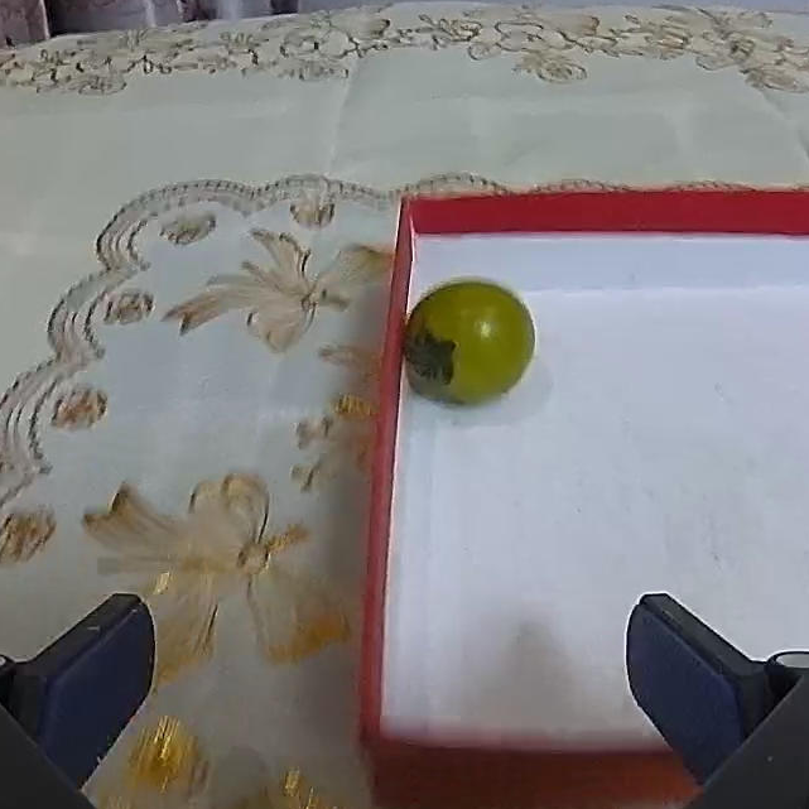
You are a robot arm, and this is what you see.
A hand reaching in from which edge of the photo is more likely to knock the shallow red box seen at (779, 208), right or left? right
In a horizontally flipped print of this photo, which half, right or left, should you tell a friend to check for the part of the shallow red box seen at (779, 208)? left
